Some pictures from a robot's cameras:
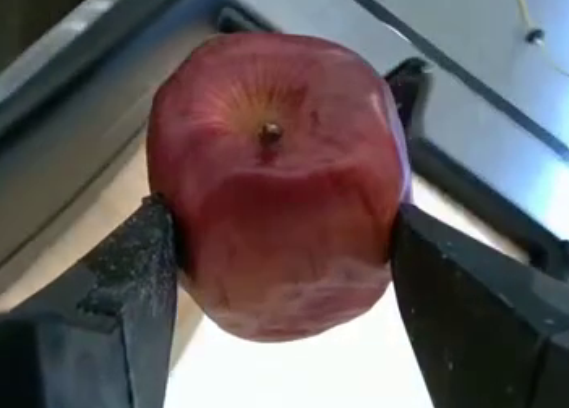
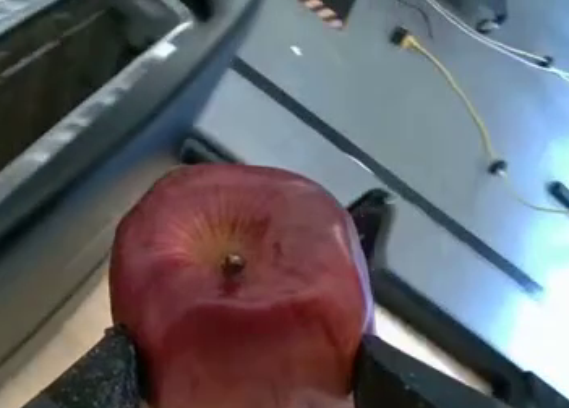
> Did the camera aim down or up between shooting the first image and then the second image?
Up
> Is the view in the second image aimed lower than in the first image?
No
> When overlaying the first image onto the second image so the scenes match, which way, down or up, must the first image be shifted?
Down
